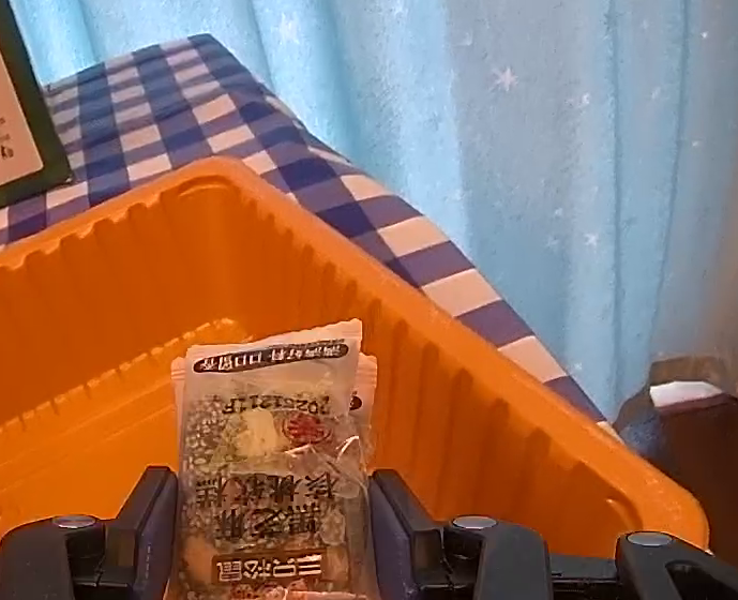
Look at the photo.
the orange tray seen at (103, 241) depth estimate - 331 mm
camera proximity the spot at (205, 176) vs the spot at (660, 524) - the spot at (660, 524)
shallower of the spot at (256, 261) and the spot at (216, 481) - the spot at (216, 481)
estimated depth of the spot at (571, 420) - 199 mm
sensor-to-spot at (253, 464) distance - 143 mm
measured distance the orange tray seen at (103, 241) to the spot at (401, 238) - 144 mm
